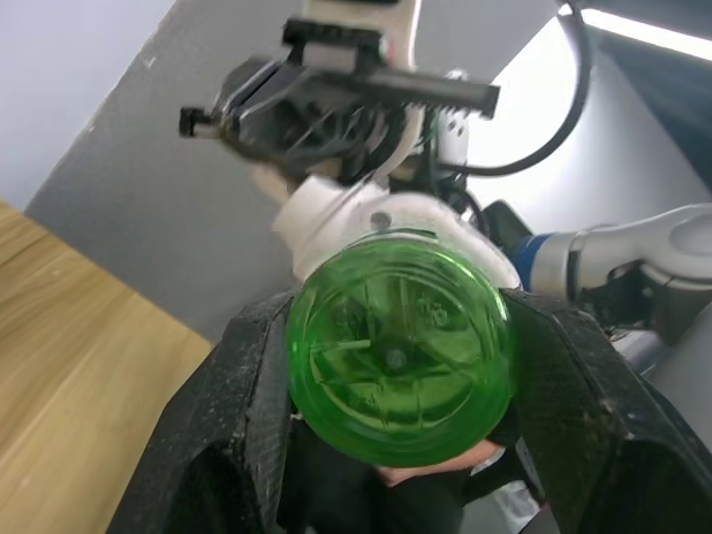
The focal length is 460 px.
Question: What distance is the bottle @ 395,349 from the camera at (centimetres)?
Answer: About 10 centimetres from the camera.

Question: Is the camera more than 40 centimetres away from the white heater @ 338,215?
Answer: No.

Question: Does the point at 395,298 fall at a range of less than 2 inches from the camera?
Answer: No.

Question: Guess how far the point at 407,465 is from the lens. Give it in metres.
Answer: Somewhere near 0.09 metres.

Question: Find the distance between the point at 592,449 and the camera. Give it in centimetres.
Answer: Roughly 6 centimetres from the viewpoint.

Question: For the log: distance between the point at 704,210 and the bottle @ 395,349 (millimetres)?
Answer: Just about 257 millimetres.

